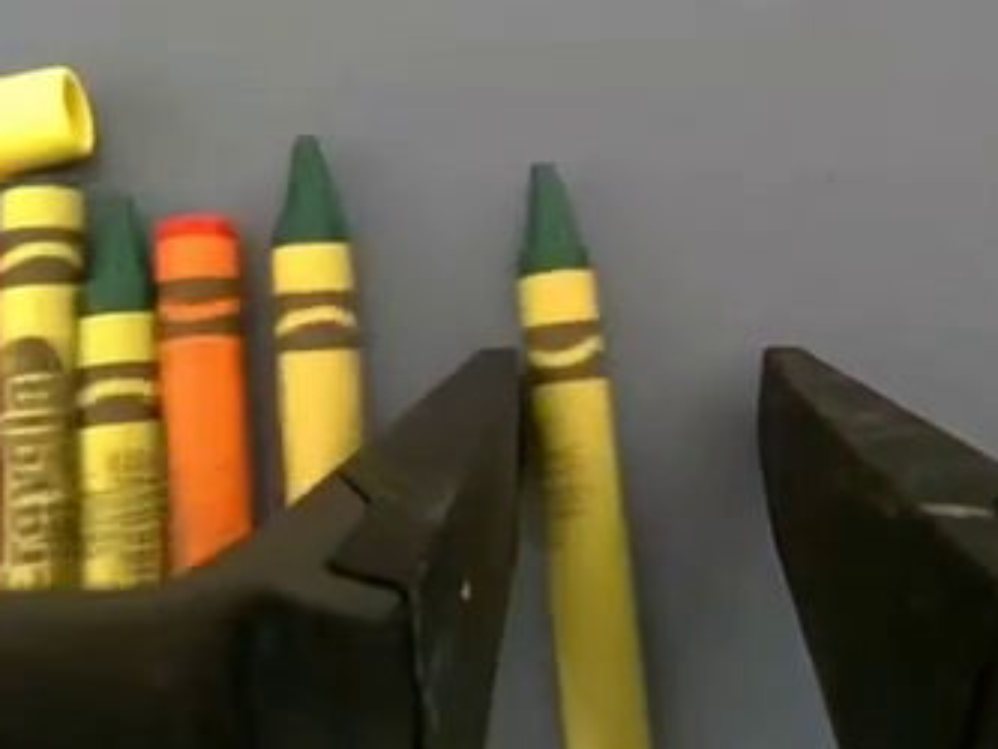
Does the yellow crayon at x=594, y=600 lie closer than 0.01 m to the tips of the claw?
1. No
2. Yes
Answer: 1
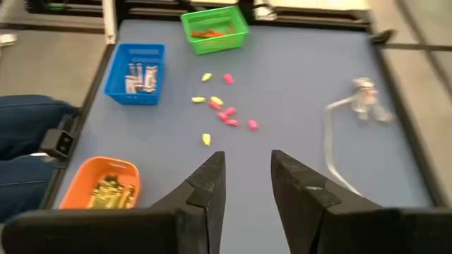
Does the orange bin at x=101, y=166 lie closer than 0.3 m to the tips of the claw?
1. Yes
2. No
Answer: 2
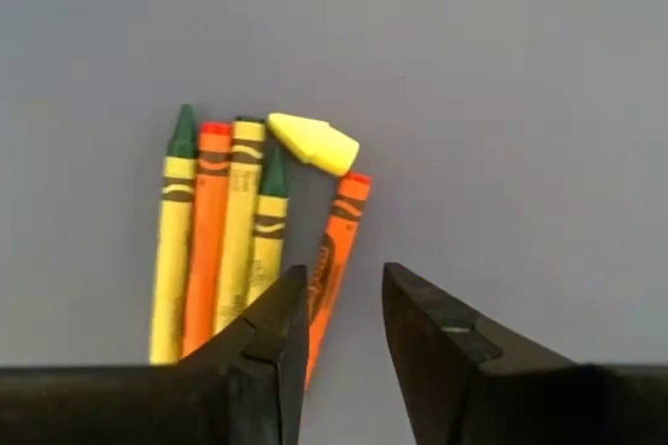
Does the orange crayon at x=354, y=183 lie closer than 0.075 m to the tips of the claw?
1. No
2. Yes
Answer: 2
